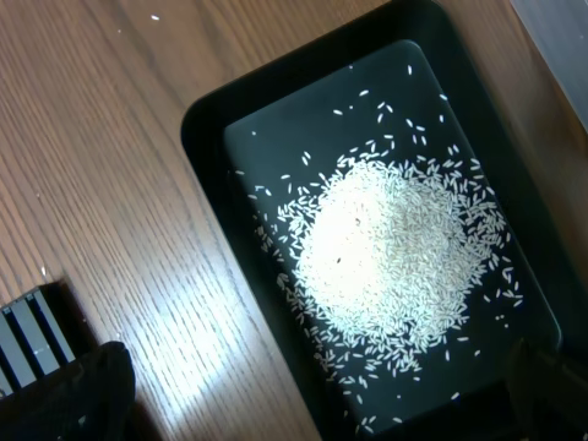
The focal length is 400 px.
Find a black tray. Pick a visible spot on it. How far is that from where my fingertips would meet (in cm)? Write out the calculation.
Where the fingertips would meet: pixel (312, 362), depth: about 9.5 cm
Black tray: pixel (262, 120), depth: about 28.8 cm
Forward = object depth - fingertip depth = 28.8 - 9.5 = 19.3 cm
Right of the fingertips: about -3.8 cm
Down from the fingertips: about -10.7 cm
Distance = sqrt(forward^2 + right^2 + down^2) = sqrt(19.3^2 + (-3.8)^2 + (-10.7)^2) = 22.4 cm
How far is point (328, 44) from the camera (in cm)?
26.0
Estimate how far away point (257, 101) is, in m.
0.281
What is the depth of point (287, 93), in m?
0.285
